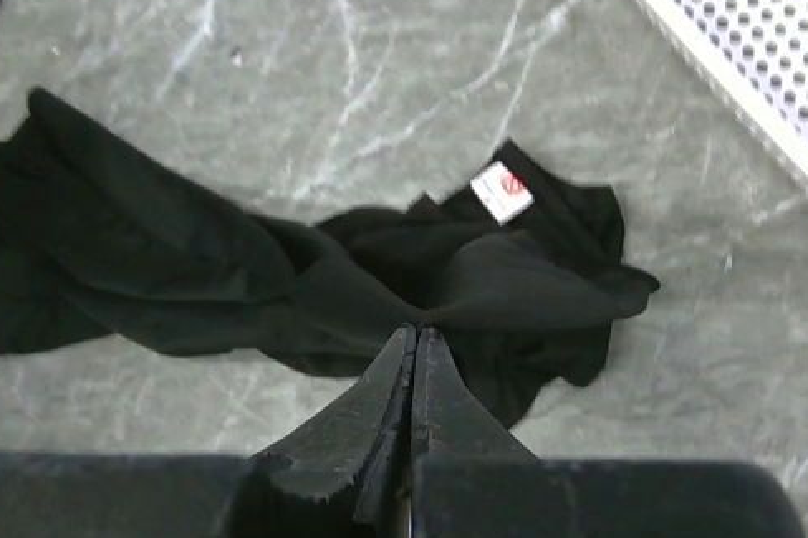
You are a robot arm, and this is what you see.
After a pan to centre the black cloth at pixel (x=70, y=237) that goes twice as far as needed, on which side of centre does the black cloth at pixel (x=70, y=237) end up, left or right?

right

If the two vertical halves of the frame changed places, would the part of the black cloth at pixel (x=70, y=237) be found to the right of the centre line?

yes

